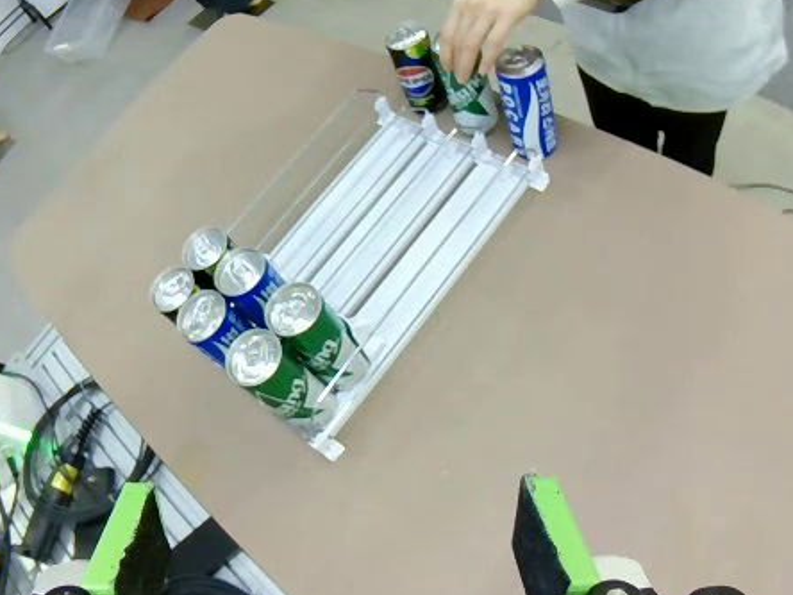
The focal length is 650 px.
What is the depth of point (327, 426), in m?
0.62
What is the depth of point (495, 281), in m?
0.65
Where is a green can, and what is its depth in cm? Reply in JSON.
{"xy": [259, 367], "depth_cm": 52.6}
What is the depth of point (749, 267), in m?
0.56
